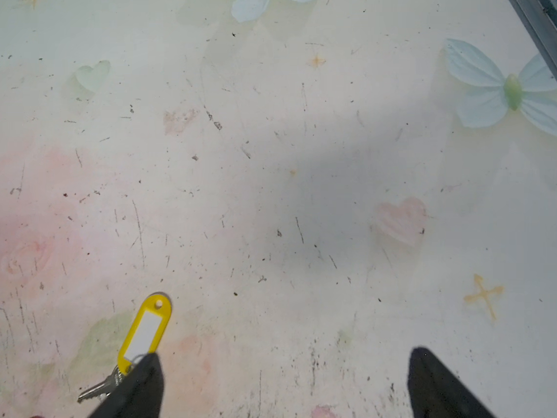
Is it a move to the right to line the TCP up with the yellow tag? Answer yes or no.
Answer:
no
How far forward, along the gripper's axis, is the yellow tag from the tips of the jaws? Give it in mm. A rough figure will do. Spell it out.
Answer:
one hundred millimetres
